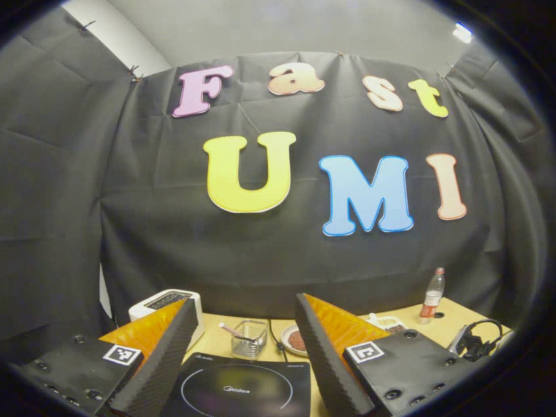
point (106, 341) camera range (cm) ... 6
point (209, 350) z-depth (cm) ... 46
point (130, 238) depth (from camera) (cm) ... 71
